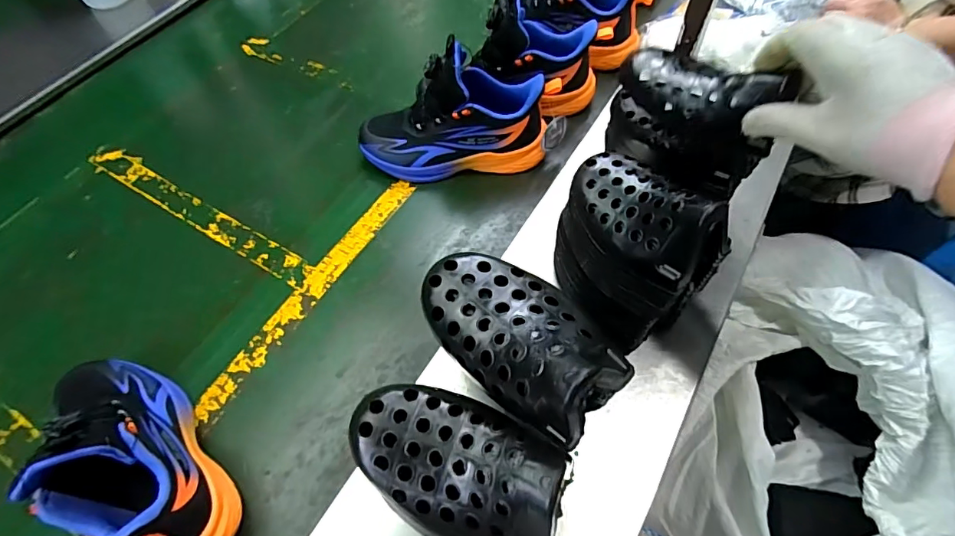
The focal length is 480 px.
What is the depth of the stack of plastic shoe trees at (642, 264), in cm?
43.6
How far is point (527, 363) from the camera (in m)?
0.276
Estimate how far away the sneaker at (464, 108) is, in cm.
60.0
